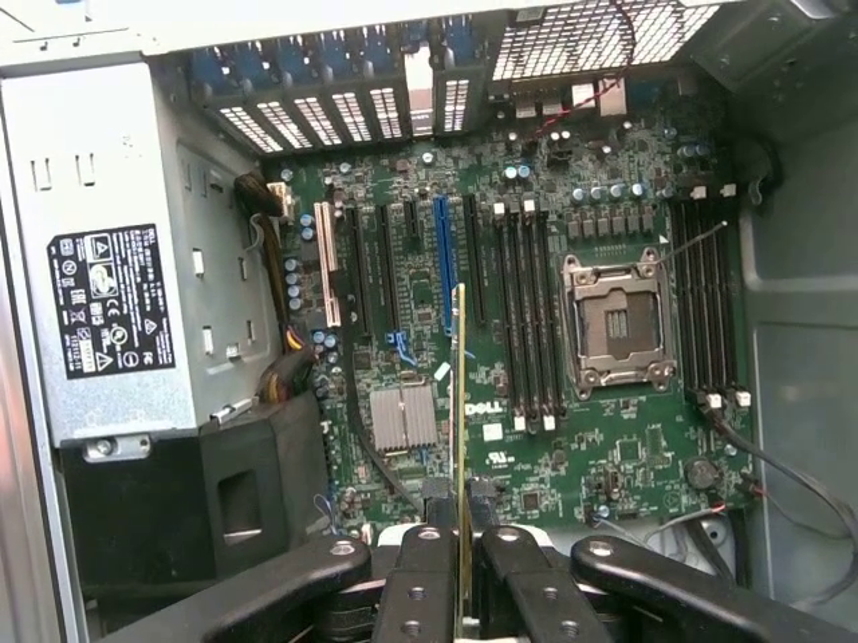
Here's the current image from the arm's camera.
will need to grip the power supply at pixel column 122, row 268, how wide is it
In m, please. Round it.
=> roughly 0.12 metres
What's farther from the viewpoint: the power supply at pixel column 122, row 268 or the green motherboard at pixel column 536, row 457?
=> the green motherboard
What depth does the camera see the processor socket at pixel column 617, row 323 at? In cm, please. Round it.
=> roughly 37 centimetres
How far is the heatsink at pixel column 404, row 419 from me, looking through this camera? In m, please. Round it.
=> roughly 0.37 metres
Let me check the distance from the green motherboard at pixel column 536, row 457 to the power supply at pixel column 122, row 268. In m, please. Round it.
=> roughly 0.29 metres
